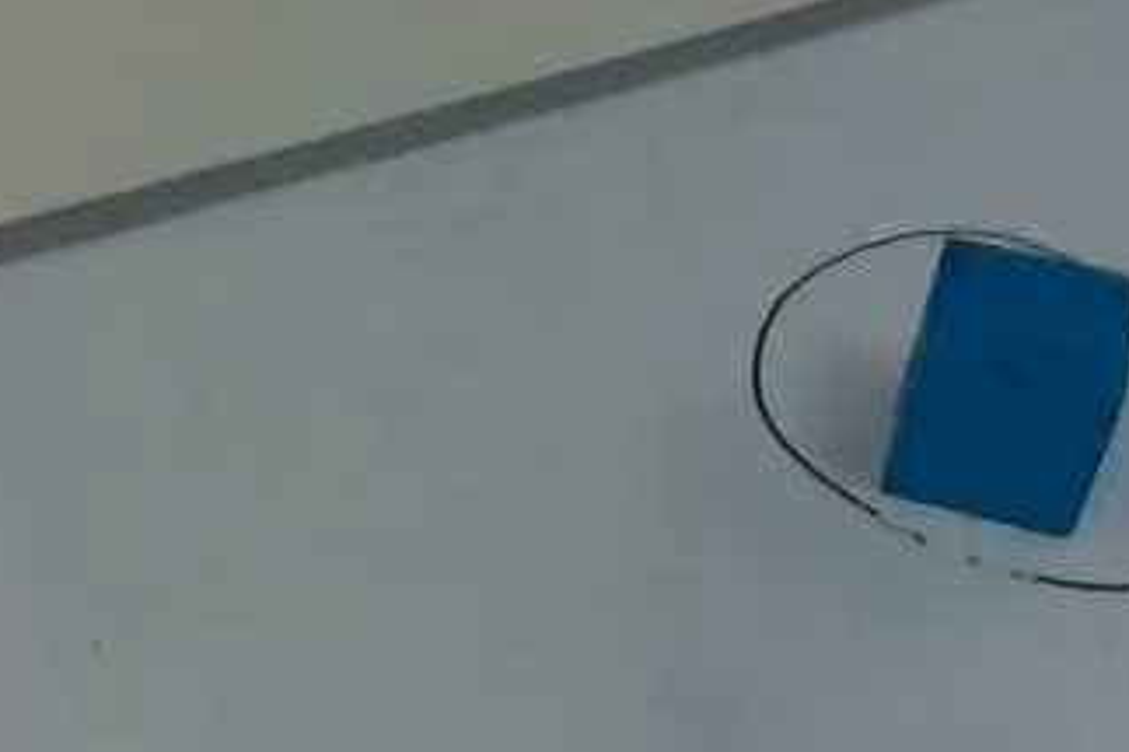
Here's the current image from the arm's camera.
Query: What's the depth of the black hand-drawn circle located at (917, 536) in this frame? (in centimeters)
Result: Looks like 54.6 cm.
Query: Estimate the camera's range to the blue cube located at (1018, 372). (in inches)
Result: I'd say 20.2 in.
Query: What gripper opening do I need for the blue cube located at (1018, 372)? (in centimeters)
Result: 5.0 cm, roughly.
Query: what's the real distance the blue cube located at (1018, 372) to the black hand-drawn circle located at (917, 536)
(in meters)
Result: Estimated: 0.053 m.
